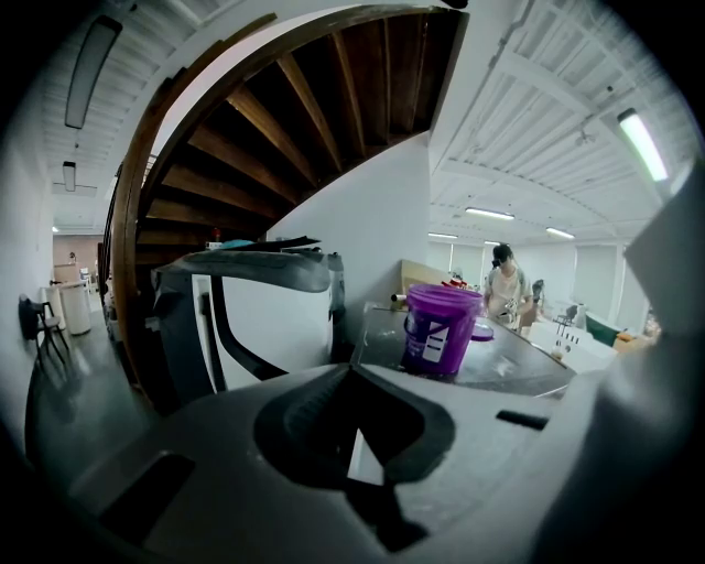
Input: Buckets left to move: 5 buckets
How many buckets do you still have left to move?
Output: 5 buckets
Input: quick q: the bucket at pixel [438, 327] farther from cam than the point at pixel [258, 321]?
Output: no
Input: Let me check the distance from the point at pixel [258, 321] to the surface at [280, 182]. In meters, please.
Output: 1.30 m
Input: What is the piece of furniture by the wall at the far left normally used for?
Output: A chair is normally used for sitting on.
Input: Give me the direct distance from the surface at [271, 227] to the bucket at pixel [438, 327]. In meters, please.
Output: 1.84 m
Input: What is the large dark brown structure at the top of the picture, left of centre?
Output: It is a curved wooden staircase seen from below.
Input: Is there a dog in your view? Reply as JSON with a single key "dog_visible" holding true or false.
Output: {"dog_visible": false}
Input: How much farther from the viewer is the surface at [490, 235] than the surface at [271, 227]? In meters, please.
Output: 2.40 m
